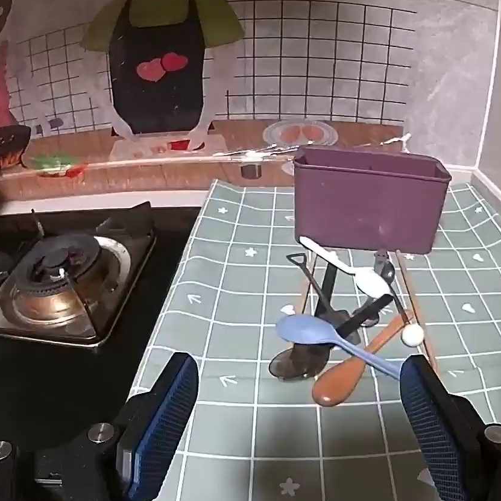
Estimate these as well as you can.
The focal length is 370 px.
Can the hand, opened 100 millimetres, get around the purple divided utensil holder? no
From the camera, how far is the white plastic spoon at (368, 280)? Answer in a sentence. From the viewpoint of this photo, the white plastic spoon at (368, 280) is 398 millimetres away.
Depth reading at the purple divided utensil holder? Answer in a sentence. In camera coordinates, the purple divided utensil holder has a depth of 428 millimetres.
